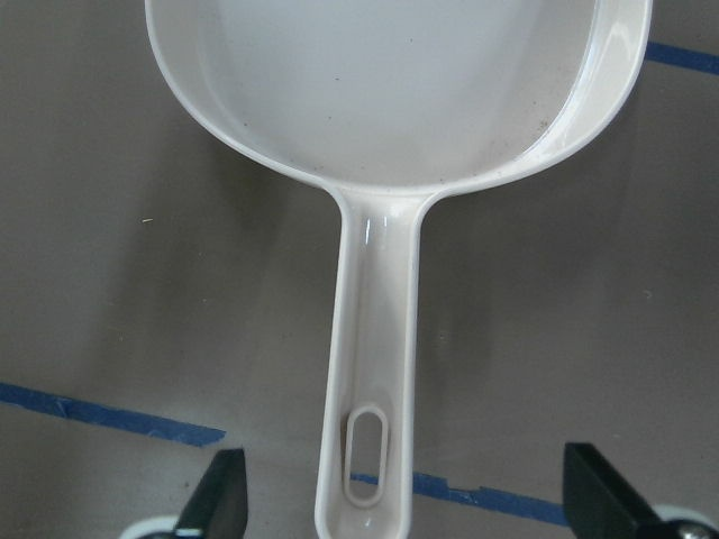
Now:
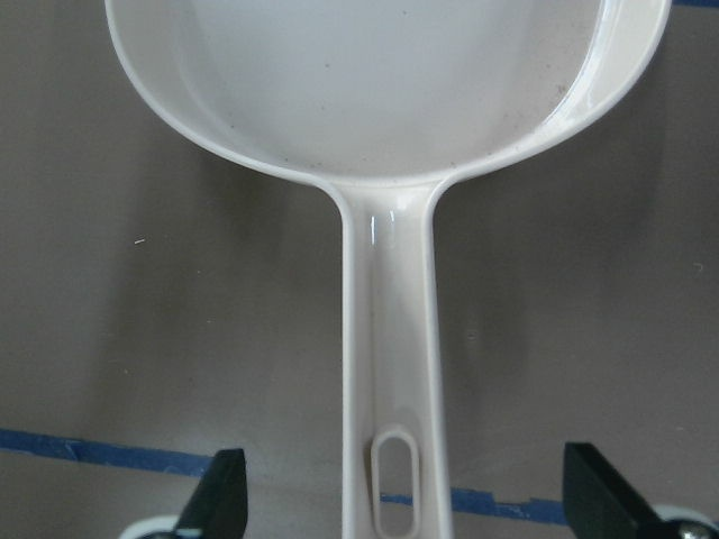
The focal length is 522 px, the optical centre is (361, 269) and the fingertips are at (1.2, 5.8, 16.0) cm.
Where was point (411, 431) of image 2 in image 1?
[384, 409]
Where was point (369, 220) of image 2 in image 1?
[364, 223]
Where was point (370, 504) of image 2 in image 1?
[342, 470]
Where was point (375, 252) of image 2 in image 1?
[367, 251]
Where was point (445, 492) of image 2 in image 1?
[408, 464]
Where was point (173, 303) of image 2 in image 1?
[173, 280]
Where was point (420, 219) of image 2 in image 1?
[410, 227]
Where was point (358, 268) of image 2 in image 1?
[352, 264]
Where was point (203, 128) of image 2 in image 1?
[220, 122]
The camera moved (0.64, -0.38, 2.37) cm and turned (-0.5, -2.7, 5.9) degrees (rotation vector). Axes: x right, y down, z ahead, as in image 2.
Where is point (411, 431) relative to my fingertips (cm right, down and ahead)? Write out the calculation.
Match in image 1: (384, 409)
Lens distortion: small
With the camera's turn undone = (384, 409) rotated by (0.5, 2.7, -5.9) degrees = (423, 400)
Shift in y = 400 − 431 = -31 px
Pixels from centre = 400 − 269 = 131 px
Depth = (focal length × move down − pixels from centre × move ahead) ÷ shift = (522 × (-0.38) − 131 × 2.37) ÷ (-31) = (-198.36 − 310.47) ÷ (-31) = -508.83 ÷ (-31) = 16.4 cm
Right of the camera = (x − centre x) × depth ÷ focal length = (411 − 361) × 16.4 ÷ 522 = 1.6 cm
Down from the camera = (y − centre y) × depth ÷ focal length = (431 − 269) × 16.4 ÷ 522 = 5.1 cm
Offset = (right, down, depth) − fingertips = (1.6, 5.1, 16.4) − (1.2, 5.8, 16.0) = (0.4, -0.7, 0.4) cm
Between the fingers? yes
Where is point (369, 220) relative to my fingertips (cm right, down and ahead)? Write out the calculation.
Match in image 1: (364, 223)
Lens distortion: small, but the shift is too small to rely on once the turn is undone
Estimated depth ≈ 16.8 cm
Right of the camera = (x − centre x) × depth ÷ focal length = (369 − 361) × 16.8 ÷ 522 = 0.3 cm
Down from the camera = (y − centre y) × depth ÷ focal length = (220 − 269) × 16.8 ÷ 522 = -1.6 cm
Offset = (right, down, depth) − fingertips = (0.3, -1.6, 16.8) − (1.2, 5.8, 16.0) = (-0.9, -7.4, 0.8) cm
Between the fingers? no
